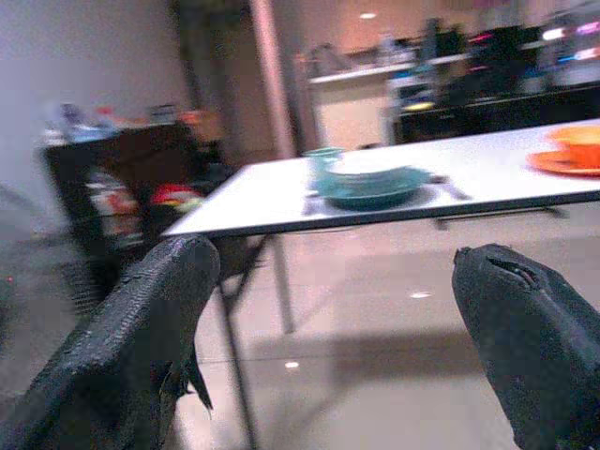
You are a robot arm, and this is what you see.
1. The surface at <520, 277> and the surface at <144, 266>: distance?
That's roughly 7.4 cm.
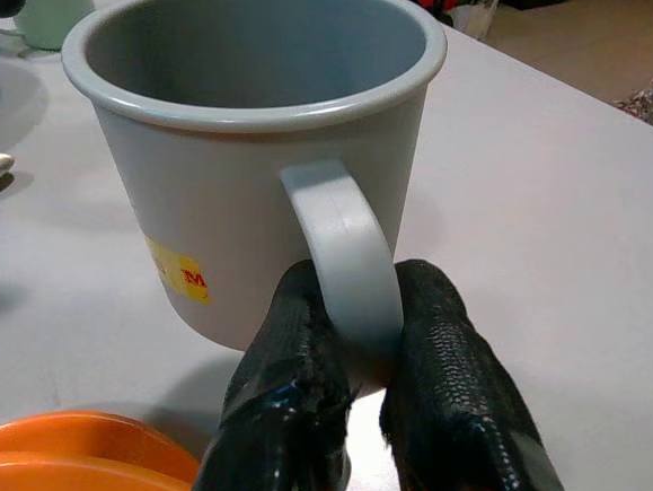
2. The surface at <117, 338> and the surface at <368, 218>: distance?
That's roughly 18.3 cm.
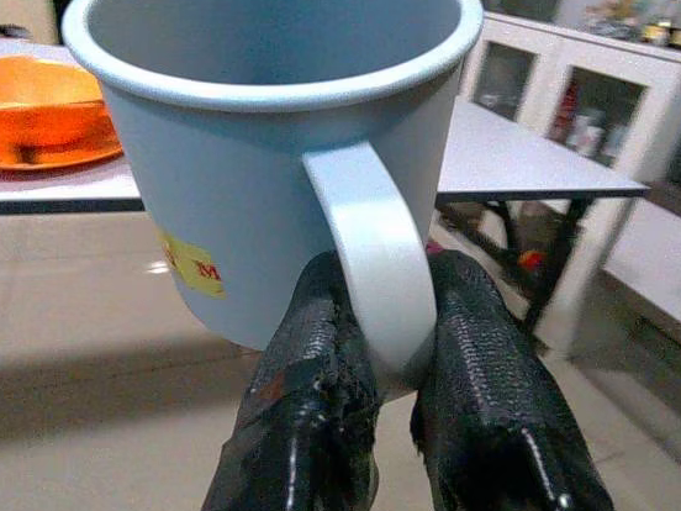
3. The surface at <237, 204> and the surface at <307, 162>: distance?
That's roughly 1.9 cm.
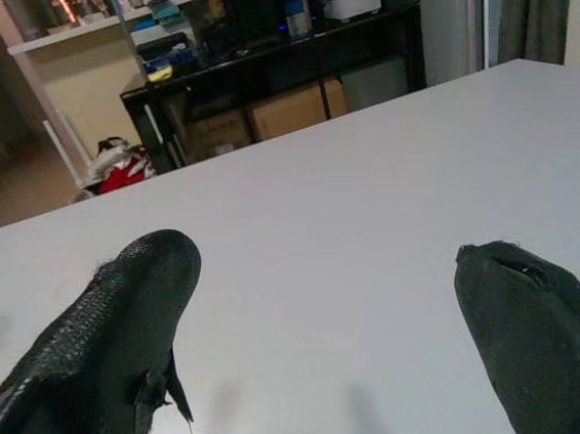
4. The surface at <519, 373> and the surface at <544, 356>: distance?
That's roughly 0.9 cm.
